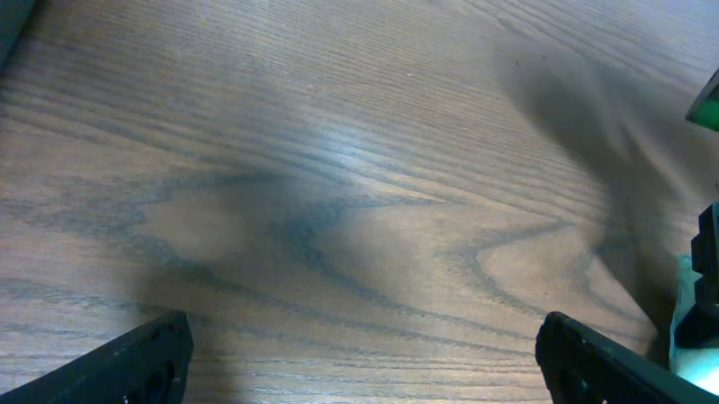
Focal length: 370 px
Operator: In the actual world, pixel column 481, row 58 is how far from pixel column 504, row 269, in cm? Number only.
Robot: 18
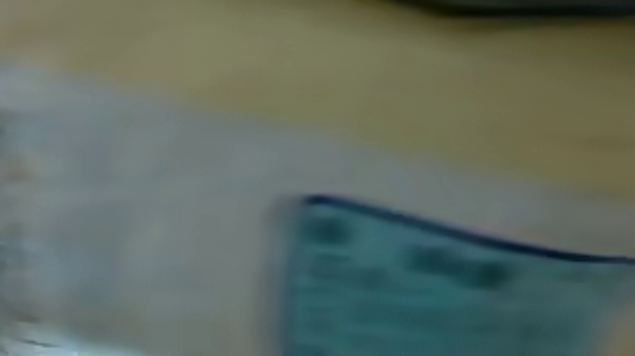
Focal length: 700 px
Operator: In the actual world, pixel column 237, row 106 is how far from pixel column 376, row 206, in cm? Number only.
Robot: 2
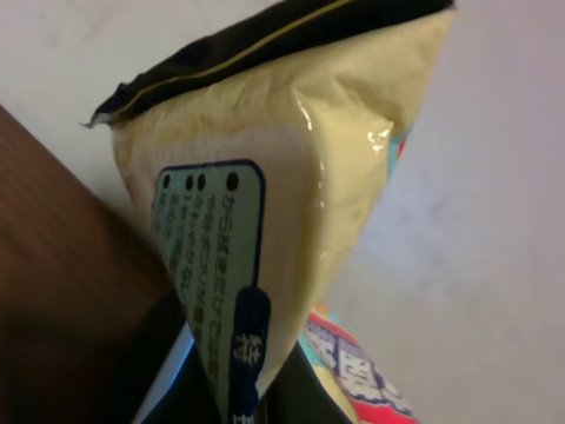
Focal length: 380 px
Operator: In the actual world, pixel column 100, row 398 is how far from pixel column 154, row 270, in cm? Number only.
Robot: 9
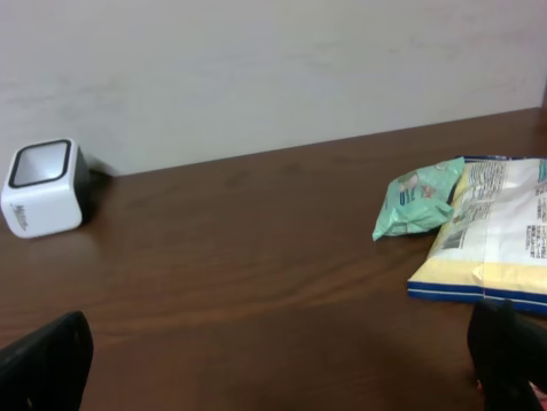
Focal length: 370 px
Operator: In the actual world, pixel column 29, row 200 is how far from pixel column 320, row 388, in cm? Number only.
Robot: 40
